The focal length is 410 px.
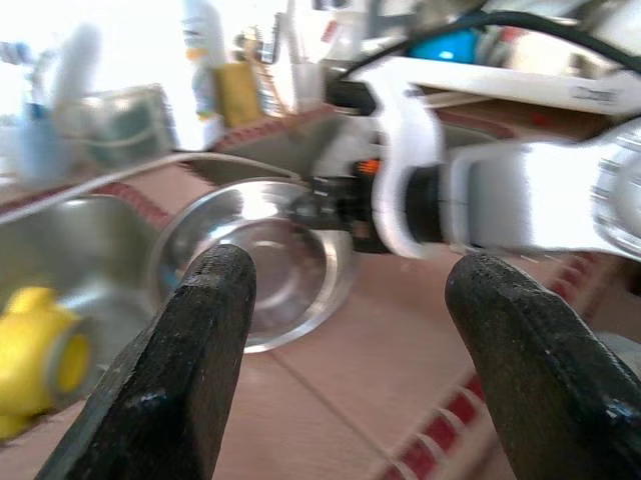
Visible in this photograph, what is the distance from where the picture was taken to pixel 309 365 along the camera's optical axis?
0.246 meters

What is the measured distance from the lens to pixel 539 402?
6.5 centimetres

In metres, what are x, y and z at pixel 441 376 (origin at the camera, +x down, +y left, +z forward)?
(0.082, -0.069, 0.235)

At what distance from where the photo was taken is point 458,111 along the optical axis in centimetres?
69.0

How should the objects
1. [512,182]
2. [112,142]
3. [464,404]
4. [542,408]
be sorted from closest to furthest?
[542,408]
[512,182]
[464,404]
[112,142]

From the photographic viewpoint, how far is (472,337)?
0.090 m

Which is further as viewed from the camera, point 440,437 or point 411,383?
point 411,383

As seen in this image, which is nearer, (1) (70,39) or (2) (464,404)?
(2) (464,404)

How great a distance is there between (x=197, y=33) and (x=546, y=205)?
0.497m

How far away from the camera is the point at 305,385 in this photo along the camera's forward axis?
235mm

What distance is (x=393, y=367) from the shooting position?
24.2 centimetres

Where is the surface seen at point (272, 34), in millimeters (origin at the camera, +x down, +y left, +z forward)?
(-304, 75, 606)

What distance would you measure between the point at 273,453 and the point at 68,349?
312mm

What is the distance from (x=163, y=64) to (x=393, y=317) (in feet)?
1.456

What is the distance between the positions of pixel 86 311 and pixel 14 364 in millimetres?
150

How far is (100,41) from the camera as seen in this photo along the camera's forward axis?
526 mm

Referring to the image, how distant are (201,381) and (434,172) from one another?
0.194 meters

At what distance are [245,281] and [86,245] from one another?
0.499 m

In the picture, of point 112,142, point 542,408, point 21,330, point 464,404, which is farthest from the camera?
point 112,142

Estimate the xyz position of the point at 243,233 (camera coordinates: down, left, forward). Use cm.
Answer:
(-0.3, 6.3, 32.2)

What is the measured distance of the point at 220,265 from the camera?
9.0 cm

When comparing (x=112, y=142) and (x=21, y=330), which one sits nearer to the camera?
(x=21, y=330)

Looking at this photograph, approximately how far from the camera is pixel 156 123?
51.4 centimetres
